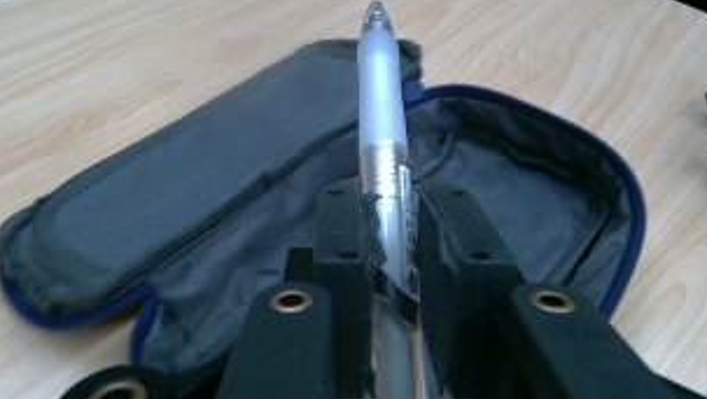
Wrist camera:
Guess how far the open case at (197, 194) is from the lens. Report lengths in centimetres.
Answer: 21.3
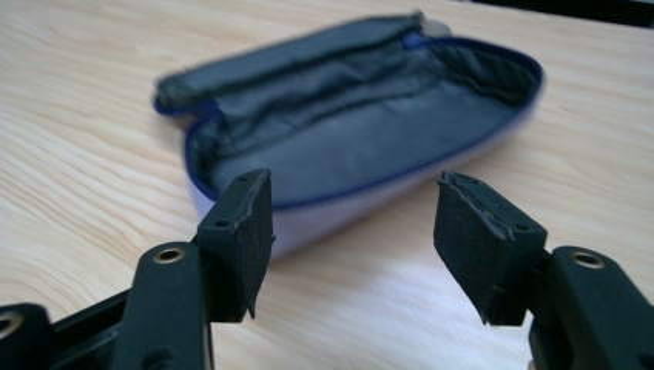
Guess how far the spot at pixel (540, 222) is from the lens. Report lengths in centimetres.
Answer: 19.5
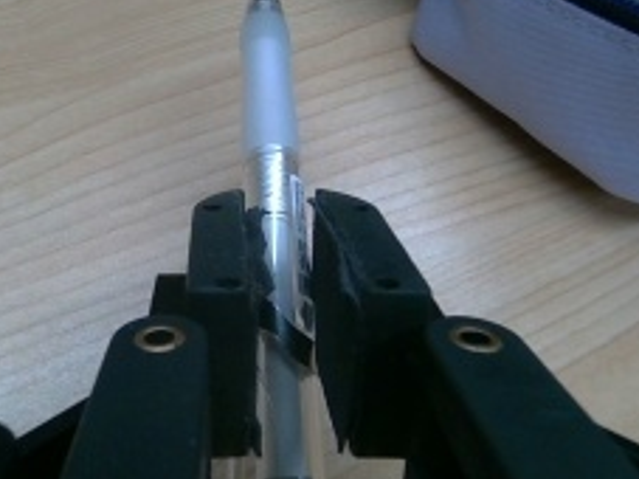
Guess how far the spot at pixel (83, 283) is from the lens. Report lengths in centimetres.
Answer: 13.4
